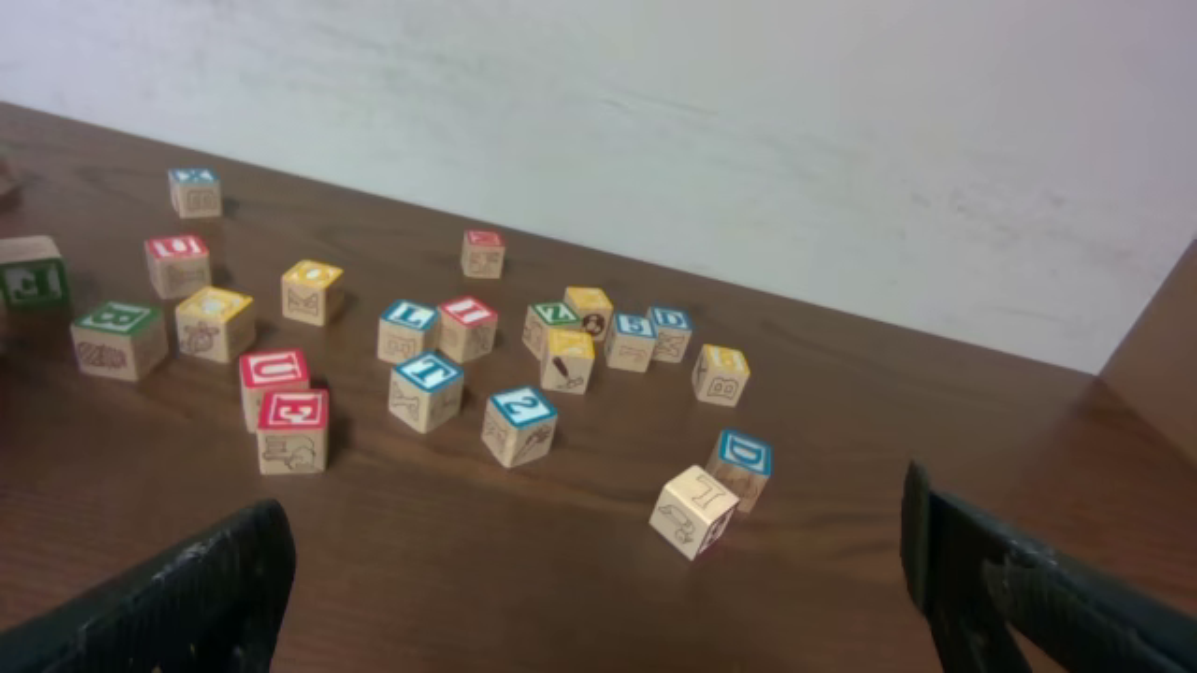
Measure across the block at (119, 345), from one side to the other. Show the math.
Real size ~ 4.0 cm
Opposite edges: (119, 303), (119, 378)
Size in pixels = 378 - 303 = 75 px
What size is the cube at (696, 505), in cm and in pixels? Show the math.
Real size ~ 3.9 cm
Opposite edges: (668, 539), (717, 482)
Size in pixels = sqrt((717 - 668)**2 + (539 - 482)**2) = 75 px
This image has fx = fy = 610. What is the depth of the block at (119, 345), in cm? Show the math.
Depth = focal length * real size / size in pixels = 610 * 4.0 / 75 = 32.5 cm
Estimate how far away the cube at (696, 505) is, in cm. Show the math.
Depth = focal length * real size / size in pixels = 610 * 3.9 / 75 = 31.7 cm
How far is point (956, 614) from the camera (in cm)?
8.4
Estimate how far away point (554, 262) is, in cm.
57.7
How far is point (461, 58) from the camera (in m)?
0.546
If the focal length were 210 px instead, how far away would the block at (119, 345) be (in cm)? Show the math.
Depth = focal length * real size / size in pixels = 210 * 4.0 / 75 = 11.2 cm
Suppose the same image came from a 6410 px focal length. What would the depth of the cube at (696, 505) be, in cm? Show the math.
Depth = focal length * real size / size in pixels = 6410 * 3.9 / 75 = 333.3 cm
